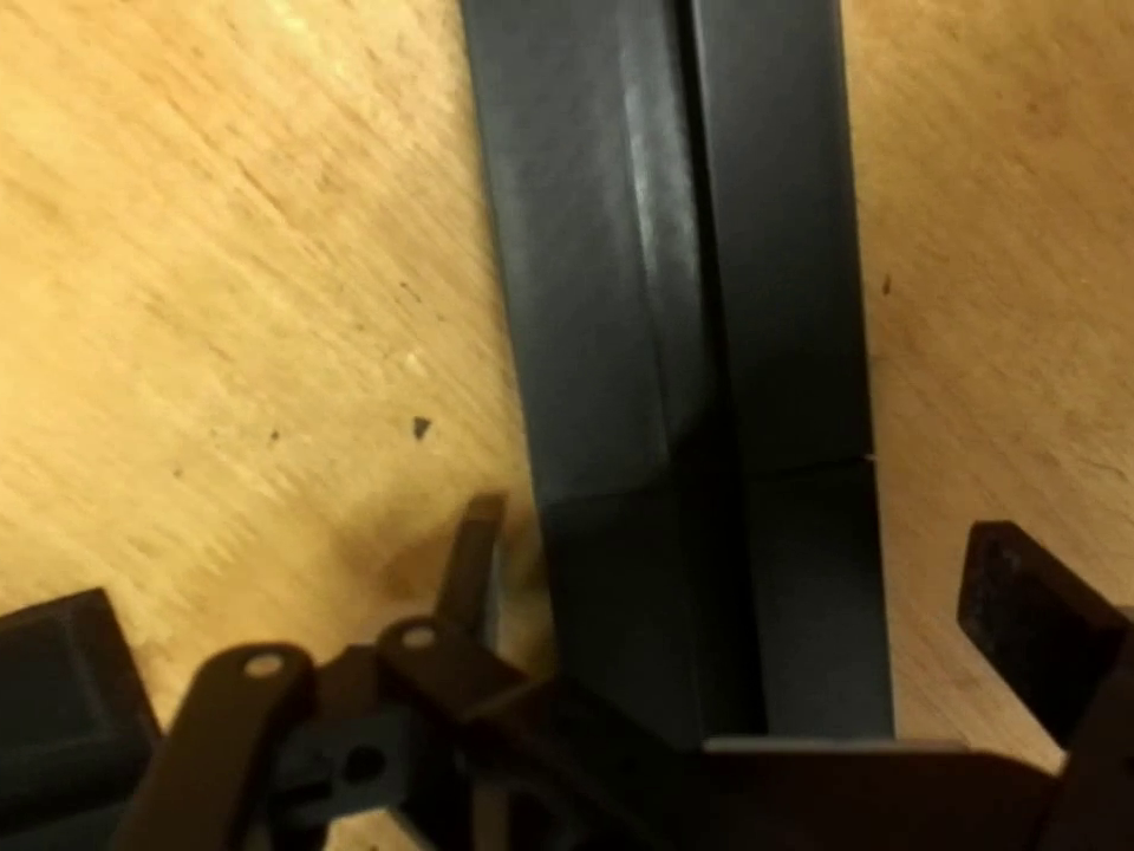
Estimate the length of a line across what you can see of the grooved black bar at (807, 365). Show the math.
True size: about 2.6 cm
Opposite edges: (729, 372), (866, 361)
Size in pixels = sqrt((866 - 729)^2 + (372 - 361)^2) = 137 px
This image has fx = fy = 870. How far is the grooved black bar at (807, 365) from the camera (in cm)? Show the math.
Depth = focal length * true size / size in pixels = 870 * 2.6 / 137 = 16.5 cm
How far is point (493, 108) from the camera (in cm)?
15.2
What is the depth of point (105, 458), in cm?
16.6
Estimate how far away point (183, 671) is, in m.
0.174
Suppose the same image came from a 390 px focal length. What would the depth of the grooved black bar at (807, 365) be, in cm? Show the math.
Depth = focal length * true size / size in pixels = 390 * 2.6 / 137 = 7.4 cm
